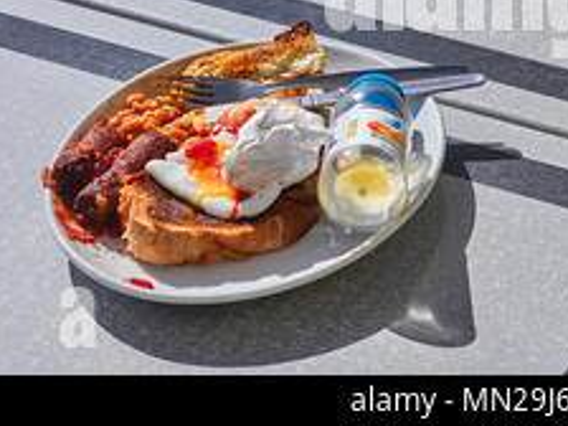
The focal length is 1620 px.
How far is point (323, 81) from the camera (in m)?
1.37
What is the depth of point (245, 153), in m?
1.21
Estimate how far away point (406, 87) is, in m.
1.36
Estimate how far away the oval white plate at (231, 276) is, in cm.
118.1
